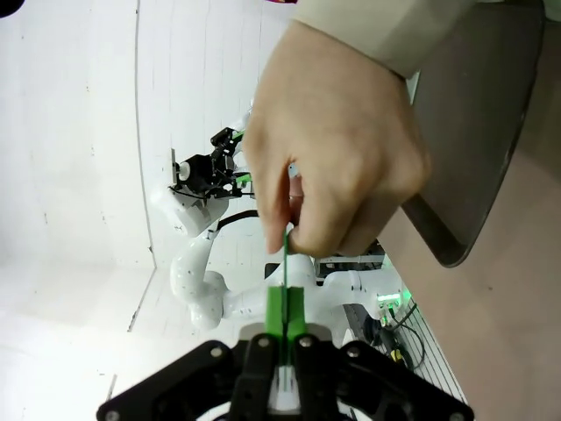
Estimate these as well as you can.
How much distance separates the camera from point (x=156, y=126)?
Point (x=156, y=126) sits 281.1 centimeters from the camera.
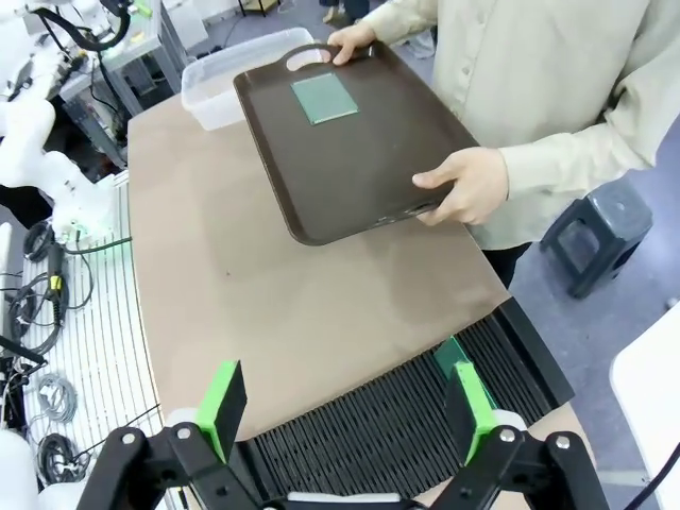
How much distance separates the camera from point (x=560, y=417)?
Point (x=560, y=417) sits 47.1 centimeters from the camera.
